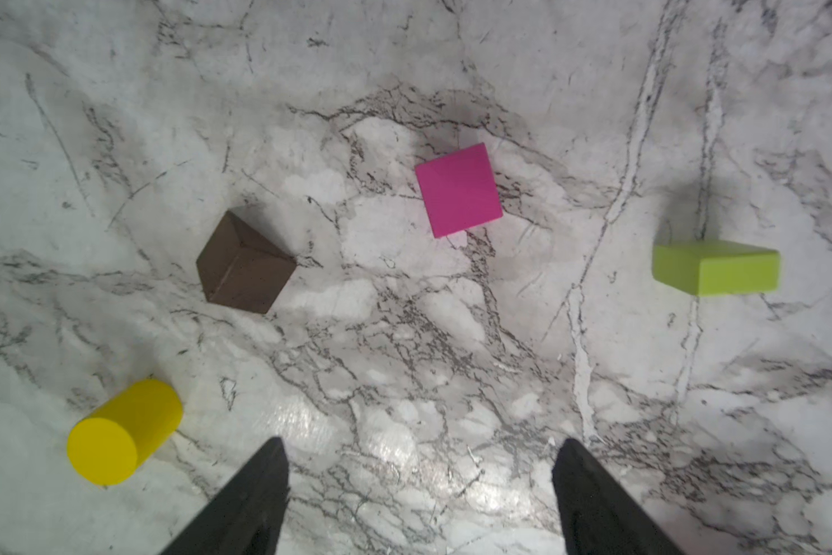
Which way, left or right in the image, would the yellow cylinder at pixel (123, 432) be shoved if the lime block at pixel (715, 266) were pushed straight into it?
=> left
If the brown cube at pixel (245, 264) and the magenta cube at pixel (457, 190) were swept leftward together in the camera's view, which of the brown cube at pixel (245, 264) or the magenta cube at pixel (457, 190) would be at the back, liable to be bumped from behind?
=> the magenta cube
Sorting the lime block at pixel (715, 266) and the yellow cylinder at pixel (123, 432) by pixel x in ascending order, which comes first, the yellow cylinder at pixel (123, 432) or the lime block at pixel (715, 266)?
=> the yellow cylinder
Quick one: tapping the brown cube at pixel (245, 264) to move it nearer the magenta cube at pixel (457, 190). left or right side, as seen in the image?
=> left
